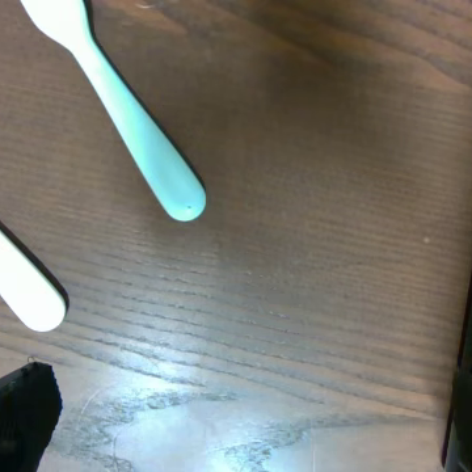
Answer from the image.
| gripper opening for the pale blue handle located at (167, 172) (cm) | 2 |
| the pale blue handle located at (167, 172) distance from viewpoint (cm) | 22 |
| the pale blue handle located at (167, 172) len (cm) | 10 |
